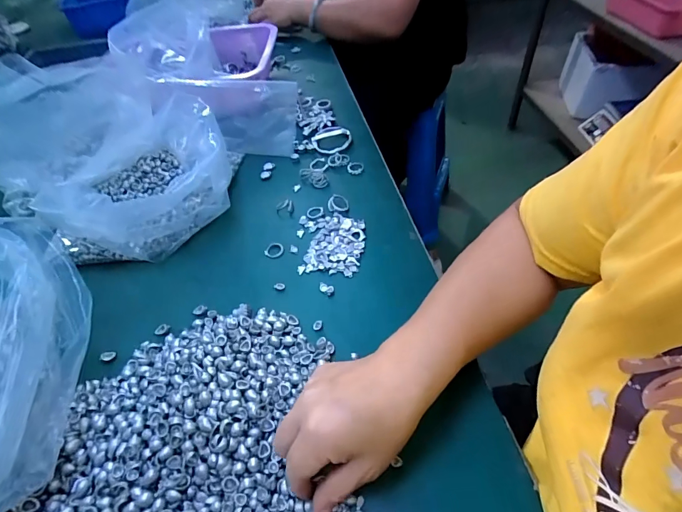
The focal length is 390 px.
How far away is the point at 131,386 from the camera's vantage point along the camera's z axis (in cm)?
34.4

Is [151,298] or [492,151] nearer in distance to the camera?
[151,298]

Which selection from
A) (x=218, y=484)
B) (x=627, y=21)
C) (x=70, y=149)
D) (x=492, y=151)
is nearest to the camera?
(x=218, y=484)

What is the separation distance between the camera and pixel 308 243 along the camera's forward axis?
1.504 ft

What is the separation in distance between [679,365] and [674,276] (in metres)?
0.041

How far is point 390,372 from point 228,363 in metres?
0.159

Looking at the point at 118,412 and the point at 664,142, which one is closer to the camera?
the point at 664,142

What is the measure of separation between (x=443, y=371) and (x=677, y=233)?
0.506ft

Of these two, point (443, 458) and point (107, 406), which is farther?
point (107, 406)

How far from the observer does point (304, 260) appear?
442 mm

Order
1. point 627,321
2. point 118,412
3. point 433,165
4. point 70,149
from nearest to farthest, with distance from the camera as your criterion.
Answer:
1. point 627,321
2. point 118,412
3. point 70,149
4. point 433,165

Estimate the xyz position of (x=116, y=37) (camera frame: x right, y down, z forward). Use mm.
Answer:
(-337, -328, 583)

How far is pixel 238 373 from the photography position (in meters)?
0.344

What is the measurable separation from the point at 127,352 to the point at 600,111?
140.4 centimetres

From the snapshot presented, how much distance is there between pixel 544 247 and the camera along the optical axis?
29.3cm

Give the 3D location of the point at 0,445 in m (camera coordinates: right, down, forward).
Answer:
(-0.225, 0.125, 0.257)

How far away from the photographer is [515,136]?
1.465 metres

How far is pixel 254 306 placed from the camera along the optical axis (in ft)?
1.328

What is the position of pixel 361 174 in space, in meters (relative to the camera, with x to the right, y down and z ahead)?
(0.029, -0.111, 0.535)

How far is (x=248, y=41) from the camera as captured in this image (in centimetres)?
74.5

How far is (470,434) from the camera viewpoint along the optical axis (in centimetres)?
30.7

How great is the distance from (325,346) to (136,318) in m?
0.208

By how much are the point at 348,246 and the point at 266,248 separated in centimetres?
9.7
